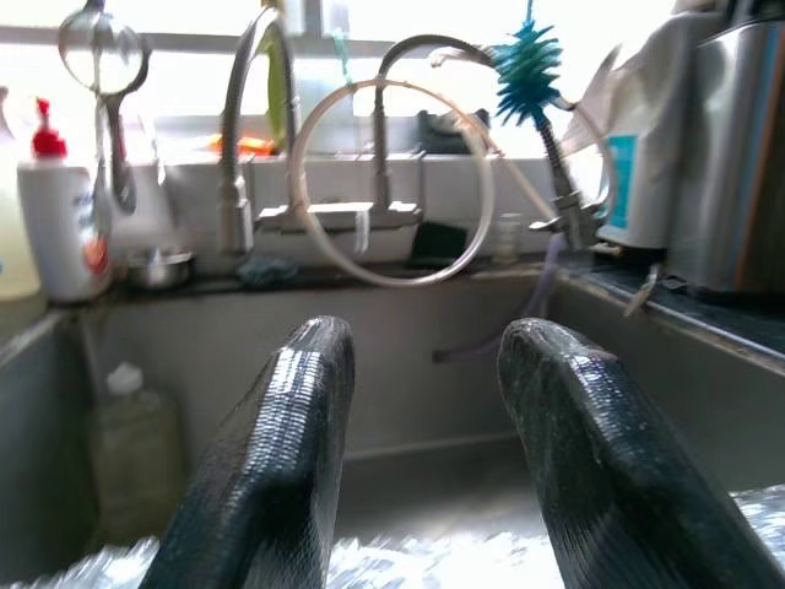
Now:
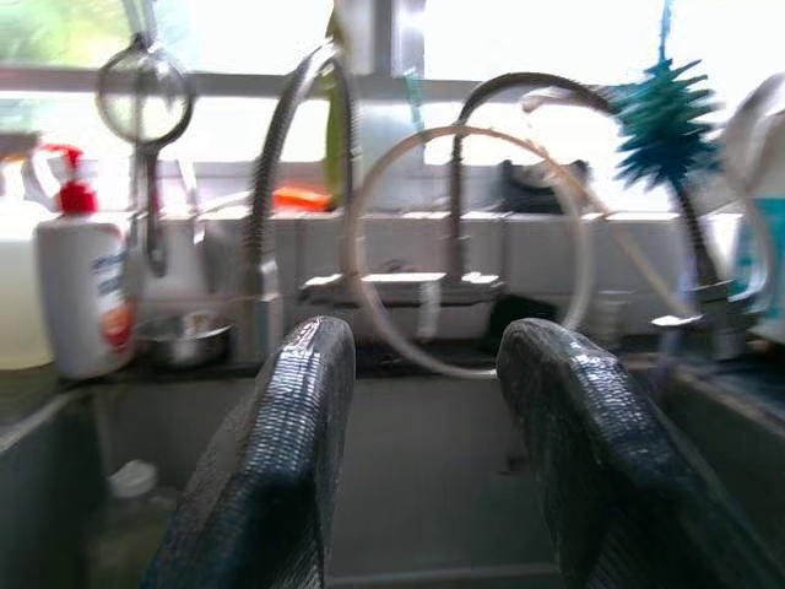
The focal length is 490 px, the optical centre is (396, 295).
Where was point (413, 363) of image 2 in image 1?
[353, 278]
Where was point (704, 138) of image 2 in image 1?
[552, 84]
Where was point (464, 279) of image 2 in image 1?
[390, 208]
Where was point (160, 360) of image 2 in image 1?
[136, 284]
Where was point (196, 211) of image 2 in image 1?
[157, 157]
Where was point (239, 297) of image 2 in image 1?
[218, 206]
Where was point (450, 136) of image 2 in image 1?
[373, 88]
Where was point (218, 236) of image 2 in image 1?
[177, 178]
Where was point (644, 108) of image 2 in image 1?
[512, 63]
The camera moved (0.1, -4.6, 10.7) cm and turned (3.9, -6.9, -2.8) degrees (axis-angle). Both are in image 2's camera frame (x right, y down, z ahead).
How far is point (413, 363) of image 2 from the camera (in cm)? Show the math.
Same point in image 1: (353, 278)
Lens distortion: small
Without the rotation = (353, 278) rotated by (-3.9, 6.9, 2.8) degrees = (412, 311)
Parallax in y = 311 − 363 = -52 px
Pixels from centre = 311 − 295 = 16 px
Depth = (focal length × move down − pixels from centre × move ahead) / parallax = (490 × (-4.6) − 16 × 10.7) / (-52) = (-2254 − 171.2) / (-52) = -2425.2 / (-52) = 46.6 cm
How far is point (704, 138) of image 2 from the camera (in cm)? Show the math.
Same point in image 1: (552, 84)
Lens distortion: small
Without the rotation = (552, 84) rotated by (-3.9, 6.9, 2.8) degrees = (624, 123)
Parallax in x = 624 − 704 = -80 px
Pixels from centre = 624 − 396 = 228 px
Depth = (focal length × move right − pixels from centre × move ahead) / parallax = (490 × 0.1 − 228 × 10.7) / (-80) = (49 − 2439.6) / (-80) = -2390.6 / (-80) = 29.9 cm
